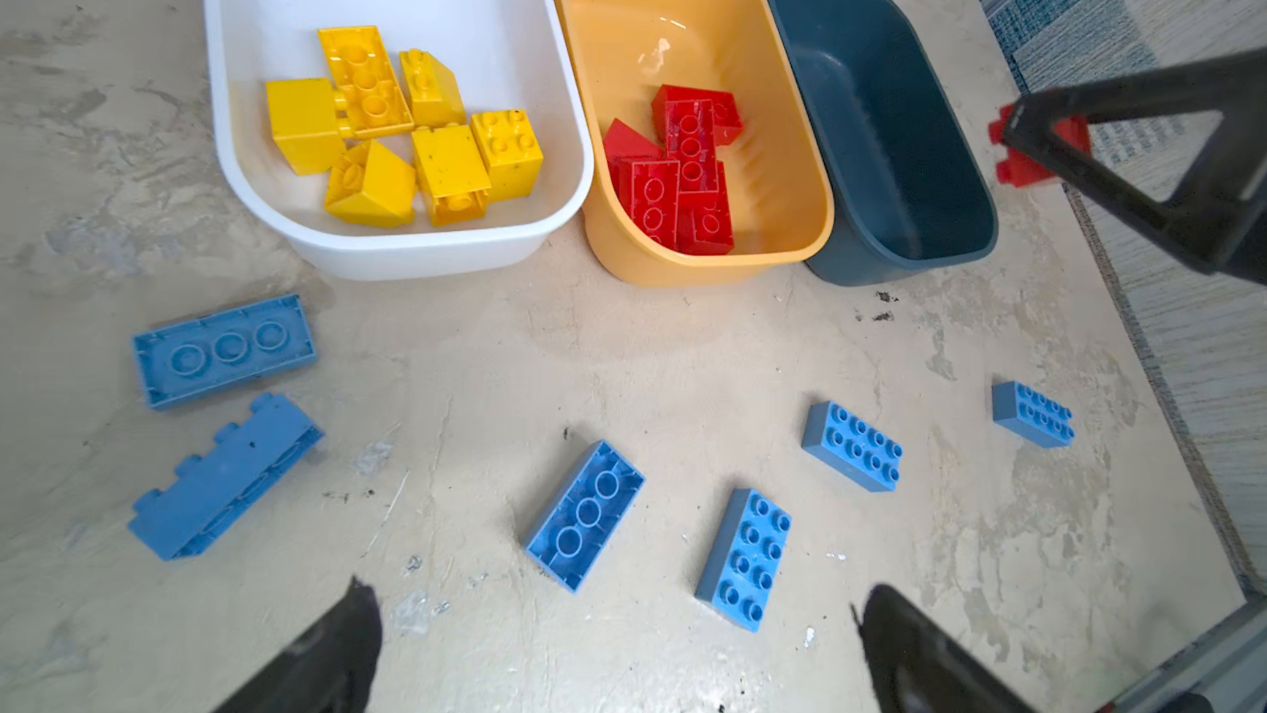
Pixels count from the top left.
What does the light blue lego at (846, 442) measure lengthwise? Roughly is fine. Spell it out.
seven centimetres
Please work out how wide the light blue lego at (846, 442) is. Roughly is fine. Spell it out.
four centimetres
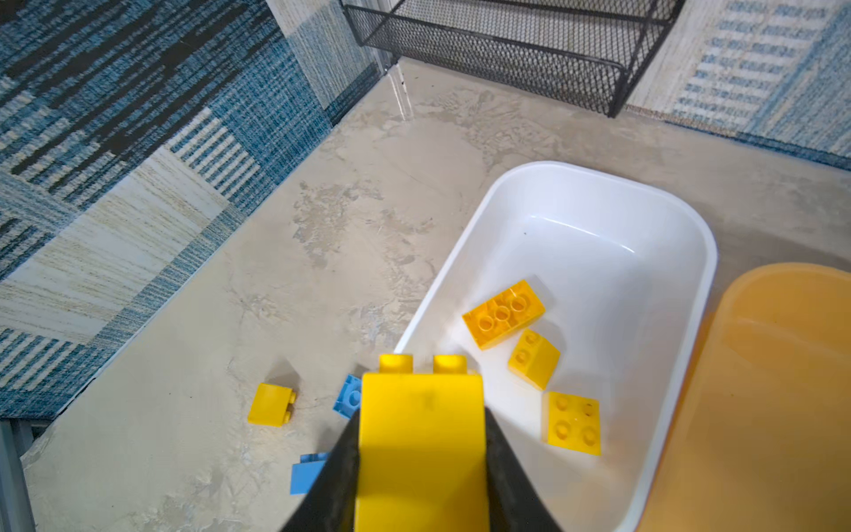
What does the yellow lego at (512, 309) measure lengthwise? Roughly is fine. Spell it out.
six centimetres
